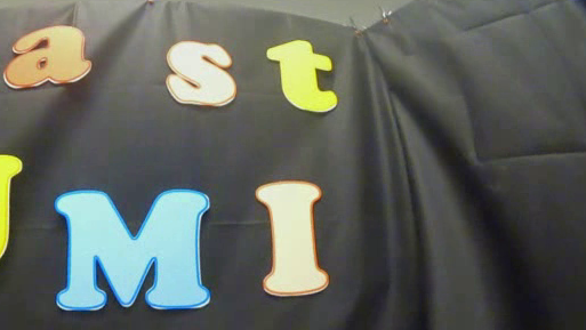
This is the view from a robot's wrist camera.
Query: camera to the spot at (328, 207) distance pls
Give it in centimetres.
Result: From the viewpoint of this photo, the spot at (328, 207) is 94.8 cm away.
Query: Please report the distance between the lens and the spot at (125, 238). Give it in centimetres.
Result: The distance from the camera to the spot at (125, 238) is 70.3 cm.
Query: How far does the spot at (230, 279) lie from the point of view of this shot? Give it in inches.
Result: The estimated depth of the spot at (230, 279) from the camera is 30.5 in.
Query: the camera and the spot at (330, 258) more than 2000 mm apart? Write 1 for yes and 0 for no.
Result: 0
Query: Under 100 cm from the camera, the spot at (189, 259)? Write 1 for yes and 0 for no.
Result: 1
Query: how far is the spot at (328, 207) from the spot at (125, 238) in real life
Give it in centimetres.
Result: Straight-line distance, the spot at (125, 238) to the spot at (328, 207): 51.2 cm.
